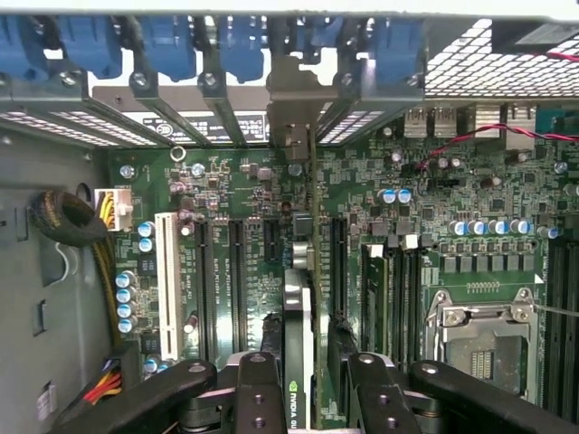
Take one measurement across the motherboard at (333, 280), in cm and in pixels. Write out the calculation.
True size: about 27.2 cm
Edge pixels: (117, 294), (548, 268)
Apparent size = sqrt((548 - 117)^2 + (294 - 268)^2) = 432 px
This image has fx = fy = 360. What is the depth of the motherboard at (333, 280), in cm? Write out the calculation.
Depth = focal length * true size / apparent size = 360 * 27.2 / 432 = 22.7 cm
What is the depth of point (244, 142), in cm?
20.3
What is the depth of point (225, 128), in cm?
16.2
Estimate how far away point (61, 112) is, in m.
0.12
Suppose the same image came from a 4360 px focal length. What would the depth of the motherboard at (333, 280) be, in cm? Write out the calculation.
Depth = focal length * true size / apparent size = 4360 * 27.2 / 432 = 274.5 cm
